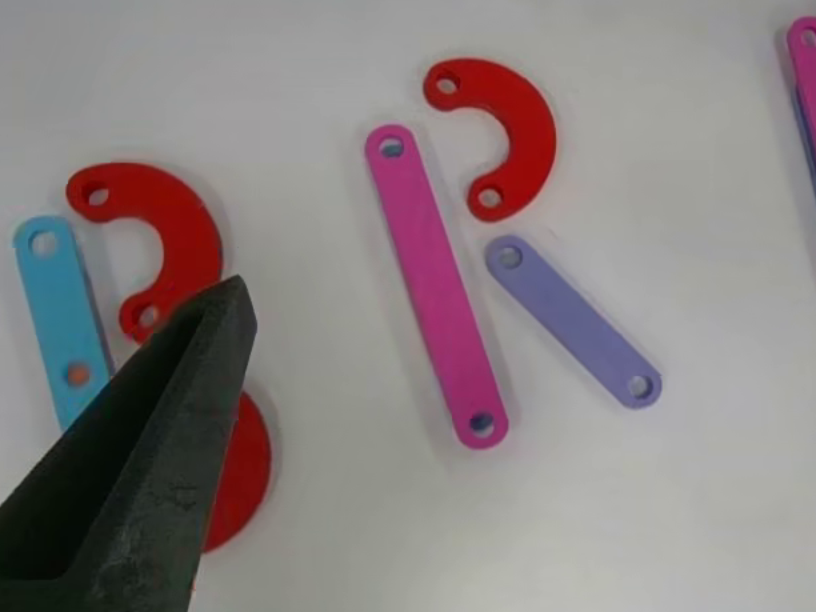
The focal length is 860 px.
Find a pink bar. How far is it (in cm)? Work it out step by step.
Location: (439, 299)
Edges: (382, 126), (488, 446)
Apparent size = sqrt((488 - 382)^2 + (446 - 126)^2) = 337 px
Actual size ≈ 13.0 cm
Depth = focal length * actual size / apparent size = 860 * 13.0 / 337 = 33.2 cm
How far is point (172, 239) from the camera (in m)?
0.320
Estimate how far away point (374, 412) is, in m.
0.323
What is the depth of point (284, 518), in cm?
31.2
